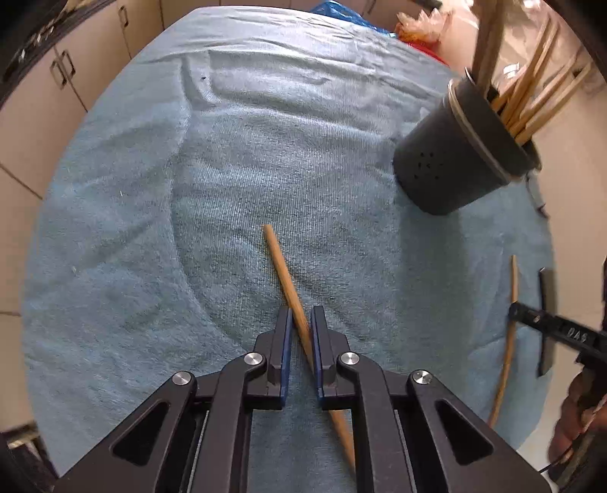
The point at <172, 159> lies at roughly 13.4 centimeters from the camera.
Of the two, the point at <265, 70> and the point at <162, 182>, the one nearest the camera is the point at <162, 182>.
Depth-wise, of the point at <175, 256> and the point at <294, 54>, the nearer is the point at <175, 256>.
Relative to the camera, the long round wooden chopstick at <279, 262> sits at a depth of 13.0 centimeters.
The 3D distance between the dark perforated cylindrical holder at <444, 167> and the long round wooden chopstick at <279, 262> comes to 12.1 centimeters.
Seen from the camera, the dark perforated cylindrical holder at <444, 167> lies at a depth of 12.4 centimeters.
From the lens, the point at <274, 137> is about 15.4 centimeters away.
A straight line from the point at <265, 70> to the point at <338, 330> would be 23.2 centimeters long.
